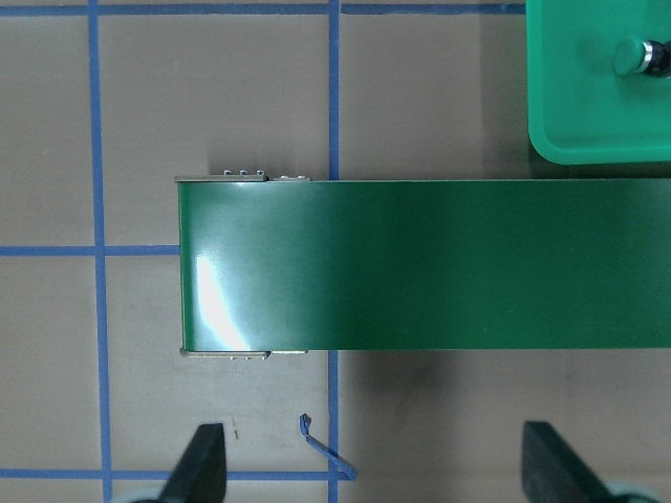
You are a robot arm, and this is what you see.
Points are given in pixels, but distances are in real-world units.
**Question:** Please determine how far apart the spot at pixel (654, 310) and the spot at pixel (574, 225) are.
**Answer:** 105 millimetres

**Question:** What distance is the spot at pixel (654, 310) from the camera at?
**Answer:** 425 millimetres

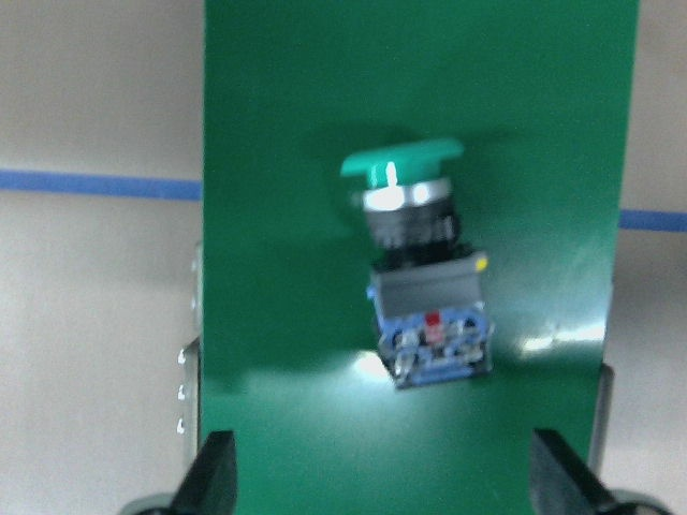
**Question:** Please determine how far apart the spot at pixel (587, 164) and the spot at pixel (93, 385) are.
**Answer:** 250 millimetres

**Question:** What distance is the spot at pixel (587, 164) from the camera at?
**Answer:** 175 millimetres

